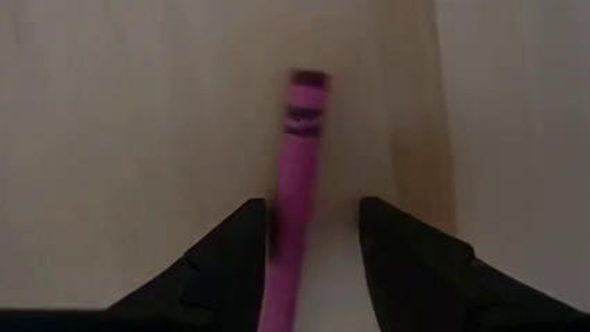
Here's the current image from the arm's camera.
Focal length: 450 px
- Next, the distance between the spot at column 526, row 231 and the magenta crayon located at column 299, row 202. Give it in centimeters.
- about 5.8 cm
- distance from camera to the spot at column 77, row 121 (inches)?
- about 4.2 in
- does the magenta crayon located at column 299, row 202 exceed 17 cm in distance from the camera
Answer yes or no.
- no
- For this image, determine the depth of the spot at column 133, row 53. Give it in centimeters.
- about 10.3 cm
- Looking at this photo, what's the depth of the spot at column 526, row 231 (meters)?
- about 0.114 m
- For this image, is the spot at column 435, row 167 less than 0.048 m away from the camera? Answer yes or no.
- no
